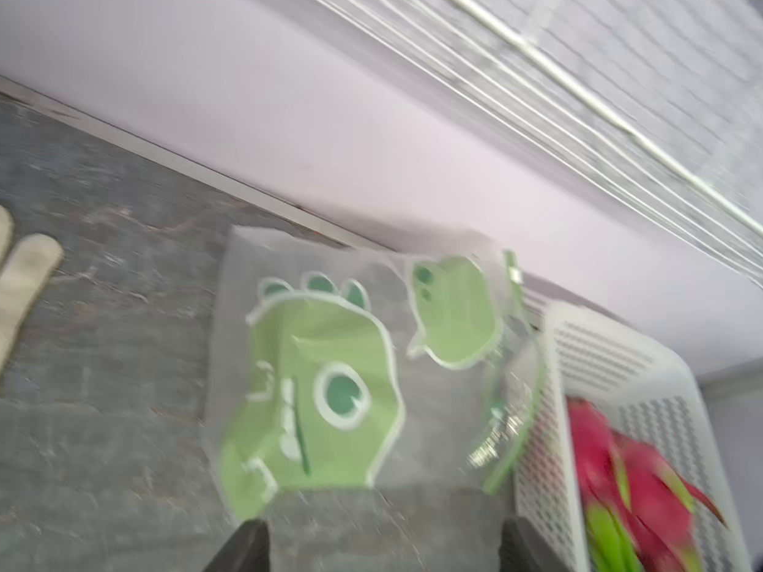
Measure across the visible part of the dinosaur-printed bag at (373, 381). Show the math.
Actual size ~ 17.2 cm
Edge pixels: (369, 485), (380, 251)
Size in the image = sqrt((380 - 369)**2 + (485 - 251)**2) = 234 px
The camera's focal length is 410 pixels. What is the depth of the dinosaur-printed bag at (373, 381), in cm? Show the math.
Depth = focal length * actual size / size in the image = 410 * 17.2 / 234 = 30.1 cm
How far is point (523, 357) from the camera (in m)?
0.408
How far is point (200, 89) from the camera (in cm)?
38.6
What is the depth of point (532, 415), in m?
0.410
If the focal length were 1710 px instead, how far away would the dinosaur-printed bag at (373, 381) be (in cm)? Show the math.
Depth = focal length * actual size / size in the image = 1710 * 17.2 / 234 = 125.7 cm
